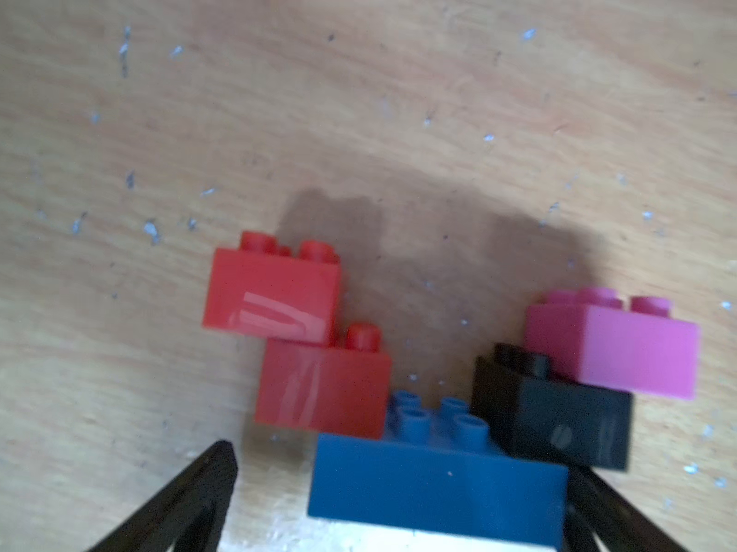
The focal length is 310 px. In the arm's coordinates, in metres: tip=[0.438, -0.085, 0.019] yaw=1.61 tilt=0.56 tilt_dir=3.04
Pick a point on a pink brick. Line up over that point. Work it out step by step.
Pink brick: at (613, 347)
Where the gripper would land: (379, 454)
Error right in the picture ≈ 0.061 m
Error up in the picture ≈ 0.032 m
Picture right, in the arm's axes = (cos(yaw), sin(yaw)) = (cos(1.61), sin(1.61)) = (-0.039, 0.999)
Picture up, in the arm's axes = (-sin(yaw), cos(yaw)) = (-0.999, -0.039)
Move = error right * picture right + error up * picture up = 0.061 * (-0.039, 0.999) + 0.032 * (-0.999, -0.039) = (-0.034, 0.060) m
New position = tip + move = (0.438, -0.085) + (-0.034, 0.060) = (0.404, -0.025) m
Length of the move = sqrt((-0.034)^2 + 0.060^2) = 0.069 m
Lined up before moving (within 0.02 m)? 0.069 >= 0.02, so no
